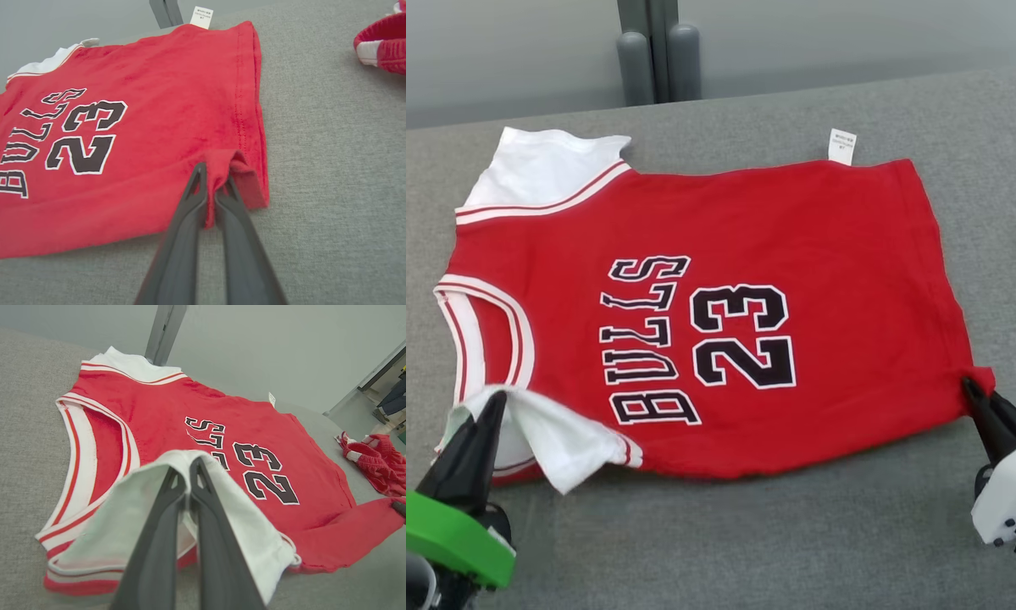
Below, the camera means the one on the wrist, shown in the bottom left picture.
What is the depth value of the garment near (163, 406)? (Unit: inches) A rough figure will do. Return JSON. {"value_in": 10}
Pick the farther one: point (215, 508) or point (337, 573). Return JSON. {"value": "point (337, 573)"}
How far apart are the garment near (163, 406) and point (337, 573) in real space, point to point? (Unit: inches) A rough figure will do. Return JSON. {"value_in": 11}
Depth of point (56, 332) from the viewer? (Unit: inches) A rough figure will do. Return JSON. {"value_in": 19}
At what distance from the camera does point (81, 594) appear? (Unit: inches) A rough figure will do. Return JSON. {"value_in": 5}
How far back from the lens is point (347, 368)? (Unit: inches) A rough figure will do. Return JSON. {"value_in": 37}
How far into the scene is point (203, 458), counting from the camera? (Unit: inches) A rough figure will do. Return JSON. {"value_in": 4}
